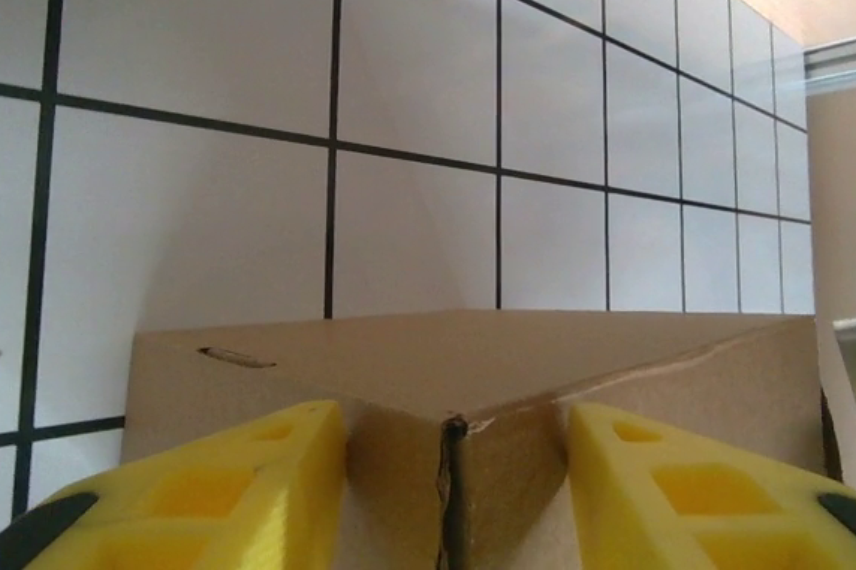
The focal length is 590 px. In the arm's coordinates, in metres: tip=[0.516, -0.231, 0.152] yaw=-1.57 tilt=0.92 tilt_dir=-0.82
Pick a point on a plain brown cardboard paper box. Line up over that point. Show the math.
Plain brown cardboard paper box: at (455, 398)
Going straight down, the gripper lands at: (450, 429)
Gap right in the picture ≈ -0.003 m
Gap up in the picture ≈ 0.006 m
Picture right, in the arm's axes = (cos(yaw), sin(yaw)) = (cos(-1.57), sin(-1.57)) = (0.001, -1.000)
Picture up, in the arm's axes = (-sin(yaw), cos(yaw)) = (1.000, 0.001)
Move = gap right · picture right + gap up · picture up = -0.003 · (0.001, -1.000) + 0.006 · (1.000, 0.001) = (0.006, 0.003) m
New position = tip + move = (0.516, -0.231) + (0.006, 0.003) = (0.522, -0.228) m
Distance to move = √(0.006² + 0.003²) = 0.007 m
Already lined up (within 0.02 m)? 0.007 < 0.02, so yes
